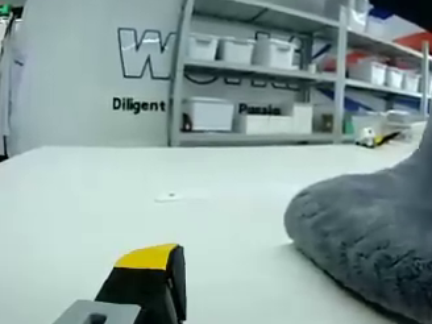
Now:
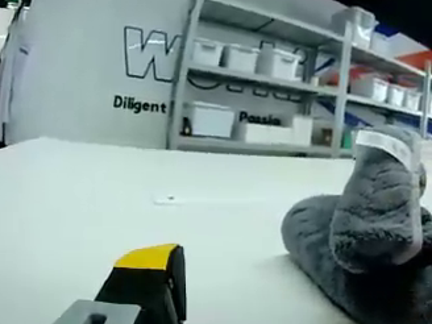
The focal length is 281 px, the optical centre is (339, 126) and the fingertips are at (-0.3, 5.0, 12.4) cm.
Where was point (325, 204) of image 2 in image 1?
[324, 189]
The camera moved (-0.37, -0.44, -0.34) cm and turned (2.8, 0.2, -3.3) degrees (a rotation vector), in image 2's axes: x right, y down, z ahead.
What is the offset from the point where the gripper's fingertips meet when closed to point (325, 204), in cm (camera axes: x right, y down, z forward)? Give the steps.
In image 1: (324, 189)
Lens distortion: small
Corrected for the turn = (324, 189) rotated by (-2.8, -0.2, 3.3) degrees = (319, 203)
Shift in x = 319 − 325 = -6 px, too small to triangulate
Depth ≈ 25.3 cm
Right of the camera ≈ -1.2 cm
Down from the camera ≈ 7.3 cm
Offset = (right, down, depth) − fingertips = (-1.2, 7.3, 25.3) − (-0.3, 5.0, 12.4) = (-0.9, 2.3, 12.9) cm
Would the fingertips close on that exact spot? no
